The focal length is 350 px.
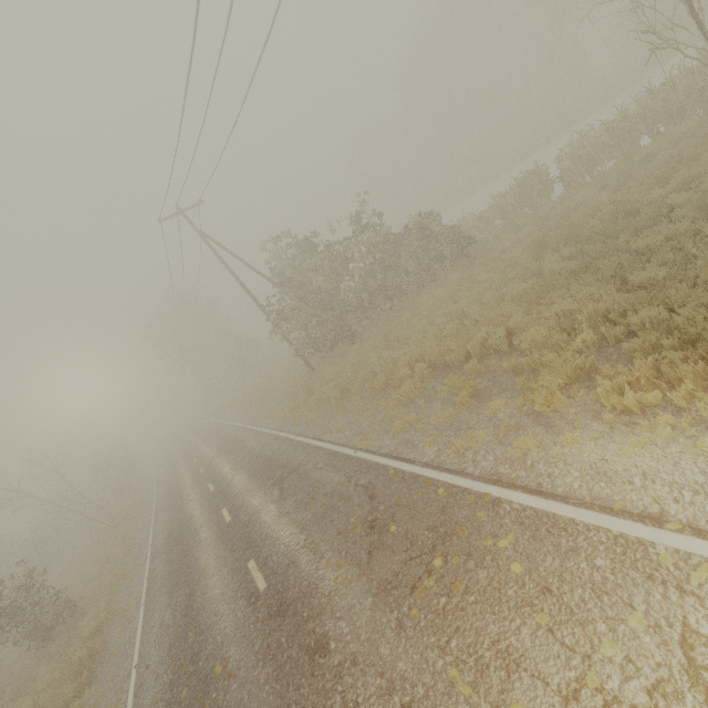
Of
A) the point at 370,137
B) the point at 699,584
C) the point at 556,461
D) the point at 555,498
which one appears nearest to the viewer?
the point at 699,584

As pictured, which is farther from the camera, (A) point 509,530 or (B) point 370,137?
(B) point 370,137

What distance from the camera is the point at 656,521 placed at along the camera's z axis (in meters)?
3.85

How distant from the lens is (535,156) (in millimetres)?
29906

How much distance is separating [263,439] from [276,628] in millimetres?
11437

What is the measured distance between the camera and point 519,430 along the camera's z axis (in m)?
6.41

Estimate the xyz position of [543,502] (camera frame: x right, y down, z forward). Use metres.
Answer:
(2.59, 2.03, 4.84)

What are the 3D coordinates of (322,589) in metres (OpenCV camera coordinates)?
(-0.56, 4.19, 6.31)

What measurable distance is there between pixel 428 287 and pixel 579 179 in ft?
25.3

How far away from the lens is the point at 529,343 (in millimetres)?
7887

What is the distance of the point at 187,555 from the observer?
39.8 ft

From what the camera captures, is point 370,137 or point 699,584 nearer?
point 699,584

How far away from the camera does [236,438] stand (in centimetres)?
2192

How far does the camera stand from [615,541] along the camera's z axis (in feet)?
12.8

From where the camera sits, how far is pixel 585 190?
13078mm

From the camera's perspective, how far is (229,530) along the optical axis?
1124 cm

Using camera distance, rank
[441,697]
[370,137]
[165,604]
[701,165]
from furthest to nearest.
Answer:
[370,137], [165,604], [701,165], [441,697]

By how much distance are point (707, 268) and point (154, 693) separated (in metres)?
13.3

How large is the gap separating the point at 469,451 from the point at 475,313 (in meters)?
5.44

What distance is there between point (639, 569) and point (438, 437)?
4.50 meters
